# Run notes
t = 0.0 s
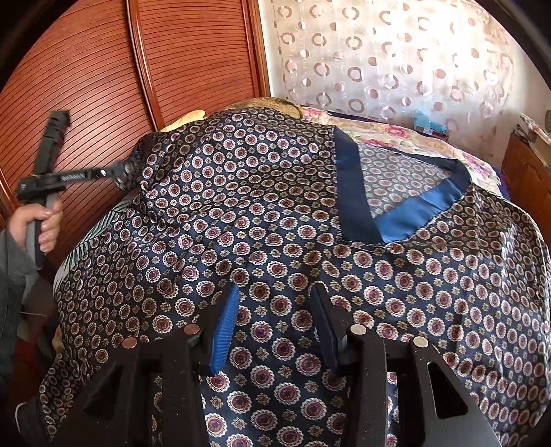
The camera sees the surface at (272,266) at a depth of 18.2 centimetres.
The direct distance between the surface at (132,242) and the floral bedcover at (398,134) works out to 136.1 centimetres.
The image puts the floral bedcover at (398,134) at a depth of 106.1 centimetres.
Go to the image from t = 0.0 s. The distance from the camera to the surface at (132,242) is 21.4 centimetres.
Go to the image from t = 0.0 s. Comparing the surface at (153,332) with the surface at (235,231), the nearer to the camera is the surface at (153,332).
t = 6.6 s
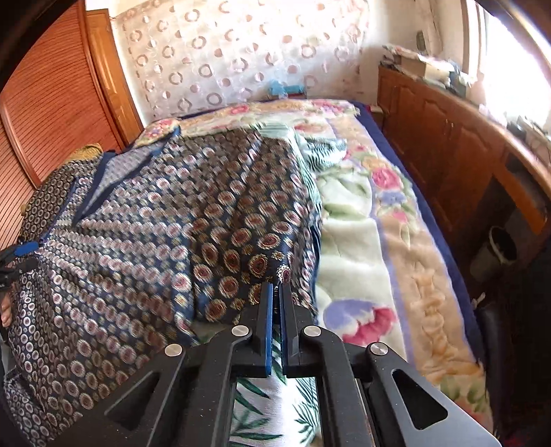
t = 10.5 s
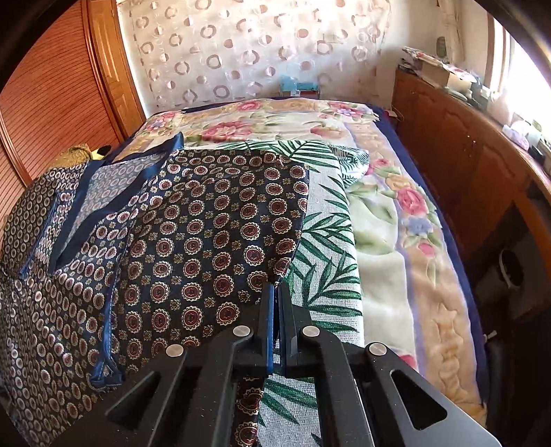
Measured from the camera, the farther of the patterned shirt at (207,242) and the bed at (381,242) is the bed.
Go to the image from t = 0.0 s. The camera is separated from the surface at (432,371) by 5.3 centimetres.
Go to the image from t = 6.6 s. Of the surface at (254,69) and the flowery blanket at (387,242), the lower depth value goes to the flowery blanket at (387,242).
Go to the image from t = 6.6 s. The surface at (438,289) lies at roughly 36.9 centimetres from the camera.
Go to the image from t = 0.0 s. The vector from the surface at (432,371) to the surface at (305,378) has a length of 9.1 centimetres.
